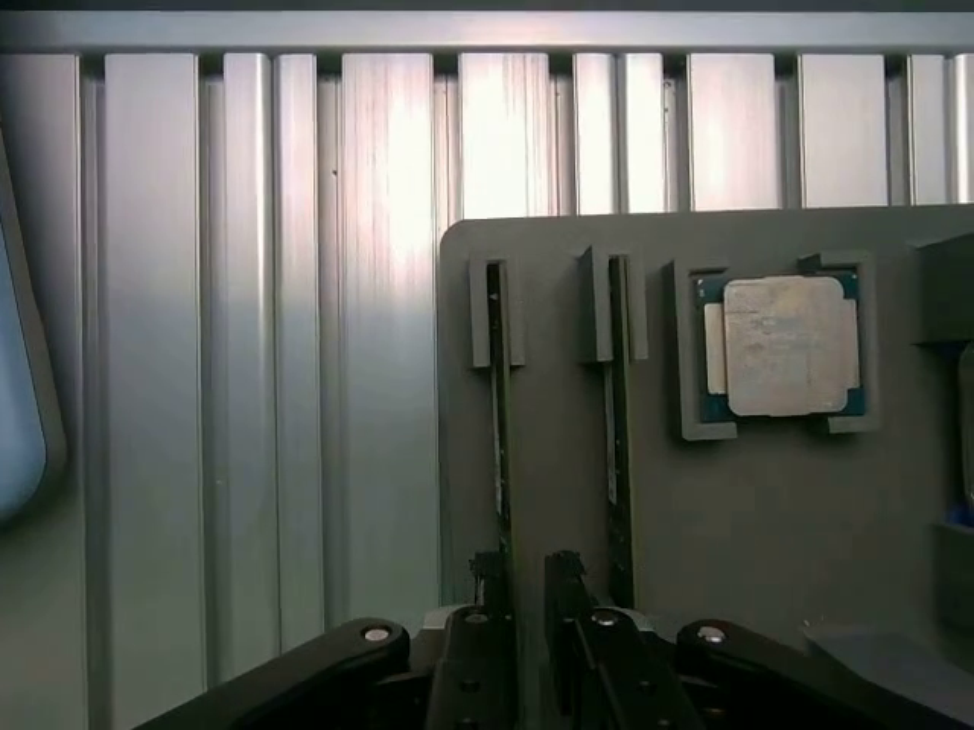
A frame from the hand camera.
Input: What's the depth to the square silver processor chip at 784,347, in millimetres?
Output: 186 millimetres
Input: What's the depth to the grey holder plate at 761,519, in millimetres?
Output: 198 millimetres
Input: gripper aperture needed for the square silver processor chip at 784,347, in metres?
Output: 0.041 metres
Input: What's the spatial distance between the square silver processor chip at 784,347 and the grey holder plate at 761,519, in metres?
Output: 0.058 metres
